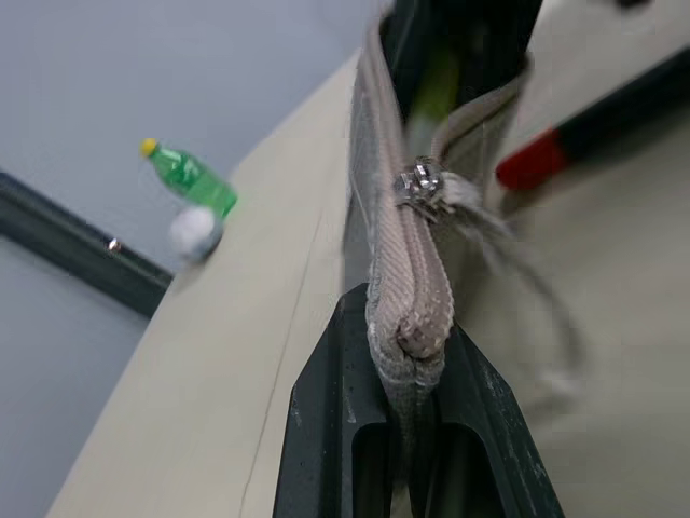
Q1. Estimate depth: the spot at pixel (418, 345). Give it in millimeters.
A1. 59 mm

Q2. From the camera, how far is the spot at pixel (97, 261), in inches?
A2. 30.6 in

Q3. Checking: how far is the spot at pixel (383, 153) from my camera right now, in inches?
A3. 3.4 in

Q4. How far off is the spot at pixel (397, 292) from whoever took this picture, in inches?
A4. 2.4 in

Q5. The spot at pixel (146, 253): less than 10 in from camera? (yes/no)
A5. no

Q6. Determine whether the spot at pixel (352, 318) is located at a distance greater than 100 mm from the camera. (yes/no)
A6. no

